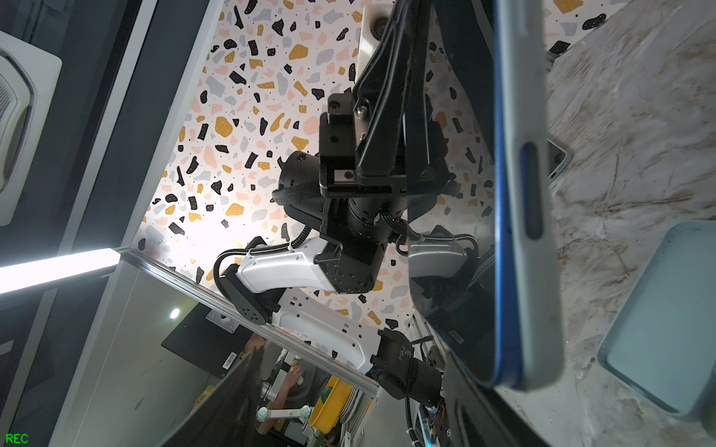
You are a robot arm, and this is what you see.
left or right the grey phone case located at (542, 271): right
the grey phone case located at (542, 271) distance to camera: 59 mm
